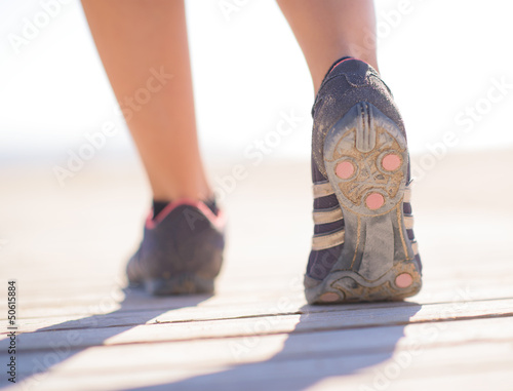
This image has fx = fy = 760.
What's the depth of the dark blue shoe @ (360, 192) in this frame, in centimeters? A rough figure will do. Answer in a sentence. Measured from the camera, the dark blue shoe @ (360, 192) is 63 cm away.
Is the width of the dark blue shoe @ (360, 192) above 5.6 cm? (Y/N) Y
